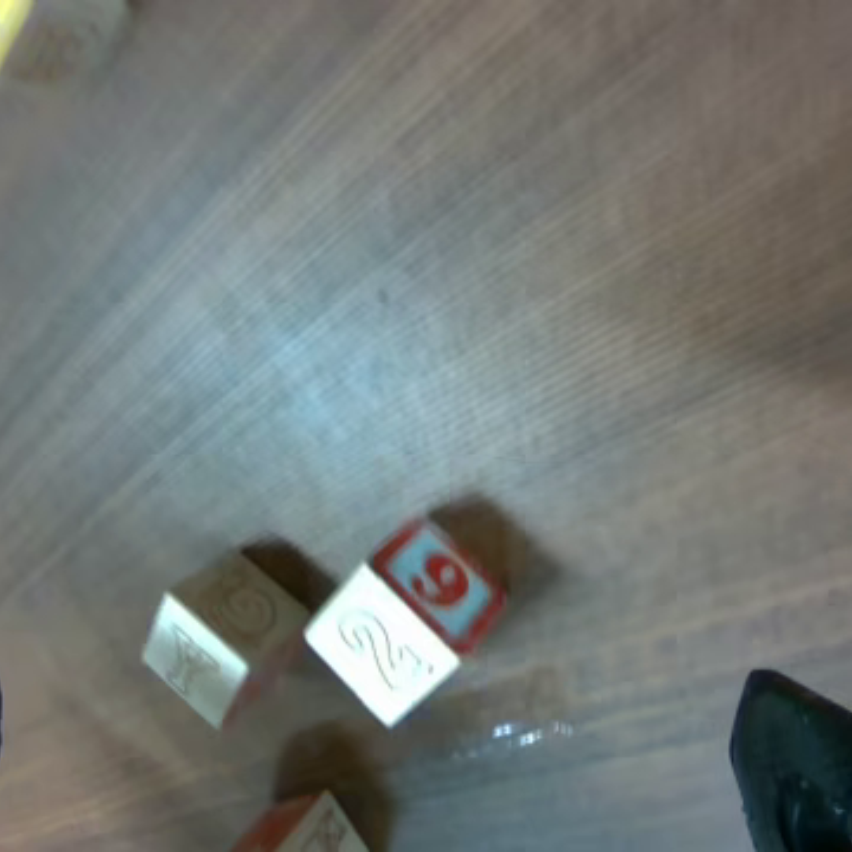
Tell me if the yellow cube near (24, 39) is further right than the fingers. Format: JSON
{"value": false}
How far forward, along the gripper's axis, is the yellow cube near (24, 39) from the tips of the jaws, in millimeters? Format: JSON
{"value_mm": 127}
